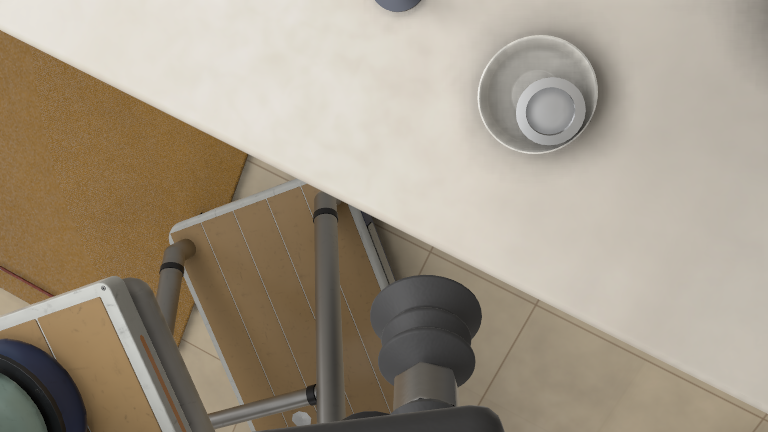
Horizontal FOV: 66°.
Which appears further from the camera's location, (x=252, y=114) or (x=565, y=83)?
(x=252, y=114)

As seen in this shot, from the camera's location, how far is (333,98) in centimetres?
58.8

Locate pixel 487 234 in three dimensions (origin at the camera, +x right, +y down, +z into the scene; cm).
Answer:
(10.2, 1.8, 58.3)

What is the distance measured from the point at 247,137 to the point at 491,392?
3.946 feet

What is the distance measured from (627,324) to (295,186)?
3.253 feet

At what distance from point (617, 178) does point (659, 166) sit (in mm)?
37

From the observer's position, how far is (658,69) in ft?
1.690

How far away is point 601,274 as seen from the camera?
566 millimetres

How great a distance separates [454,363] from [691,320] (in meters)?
0.520

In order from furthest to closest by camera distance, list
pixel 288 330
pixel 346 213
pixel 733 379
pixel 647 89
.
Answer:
pixel 288 330 → pixel 346 213 → pixel 733 379 → pixel 647 89

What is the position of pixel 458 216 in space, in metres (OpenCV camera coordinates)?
(0.073, 0.000, 0.586)

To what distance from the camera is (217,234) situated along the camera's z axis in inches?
59.30

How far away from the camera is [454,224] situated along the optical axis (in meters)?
0.588

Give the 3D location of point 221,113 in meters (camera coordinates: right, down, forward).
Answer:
(-0.169, -0.107, 0.620)

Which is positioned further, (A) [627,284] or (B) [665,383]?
(B) [665,383]

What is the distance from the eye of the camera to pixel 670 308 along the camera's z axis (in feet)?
1.831

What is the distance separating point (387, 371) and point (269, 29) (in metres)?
0.526

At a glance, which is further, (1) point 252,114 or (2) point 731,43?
(1) point 252,114

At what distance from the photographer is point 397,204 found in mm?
597

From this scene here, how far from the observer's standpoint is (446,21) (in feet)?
1.795

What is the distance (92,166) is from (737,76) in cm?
165.6

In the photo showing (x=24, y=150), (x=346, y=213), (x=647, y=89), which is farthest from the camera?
(x=24, y=150)

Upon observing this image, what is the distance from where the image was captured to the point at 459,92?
0.559m
